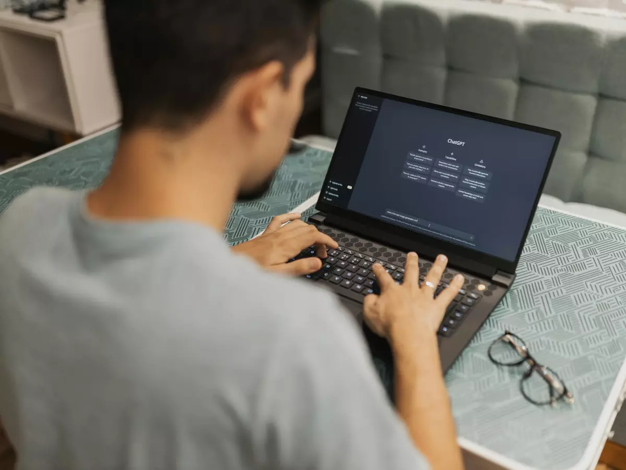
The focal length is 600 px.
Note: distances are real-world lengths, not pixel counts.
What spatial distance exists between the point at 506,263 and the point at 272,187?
0.57m

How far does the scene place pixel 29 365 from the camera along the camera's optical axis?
0.58 m

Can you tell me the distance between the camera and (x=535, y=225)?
3.82 ft

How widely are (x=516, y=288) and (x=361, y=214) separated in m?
0.30

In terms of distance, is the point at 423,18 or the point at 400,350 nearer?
the point at 400,350

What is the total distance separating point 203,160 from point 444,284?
509 mm

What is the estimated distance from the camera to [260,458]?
1.67 feet

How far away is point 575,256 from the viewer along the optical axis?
1064mm

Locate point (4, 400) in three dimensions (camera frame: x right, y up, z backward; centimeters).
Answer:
(-35, -19, -69)

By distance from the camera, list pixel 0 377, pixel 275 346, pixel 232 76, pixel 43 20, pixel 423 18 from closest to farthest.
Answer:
pixel 275 346 → pixel 232 76 → pixel 0 377 → pixel 423 18 → pixel 43 20

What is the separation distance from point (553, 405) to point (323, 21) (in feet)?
4.32

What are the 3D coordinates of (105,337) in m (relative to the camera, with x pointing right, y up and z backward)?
(-0.18, -0.09, -0.51)

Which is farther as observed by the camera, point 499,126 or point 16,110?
point 16,110

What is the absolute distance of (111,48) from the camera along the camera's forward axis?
590 mm

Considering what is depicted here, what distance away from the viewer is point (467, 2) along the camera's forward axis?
155 centimetres

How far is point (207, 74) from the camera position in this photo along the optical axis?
22.0 inches

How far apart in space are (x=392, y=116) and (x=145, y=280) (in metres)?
0.70

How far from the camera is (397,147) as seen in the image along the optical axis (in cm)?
108

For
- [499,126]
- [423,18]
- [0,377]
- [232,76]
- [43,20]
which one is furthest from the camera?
[43,20]

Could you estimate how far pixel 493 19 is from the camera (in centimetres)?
147

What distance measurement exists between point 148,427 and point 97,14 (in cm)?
212

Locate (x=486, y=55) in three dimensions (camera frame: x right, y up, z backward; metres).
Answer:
(0.44, 0.45, -1.52)
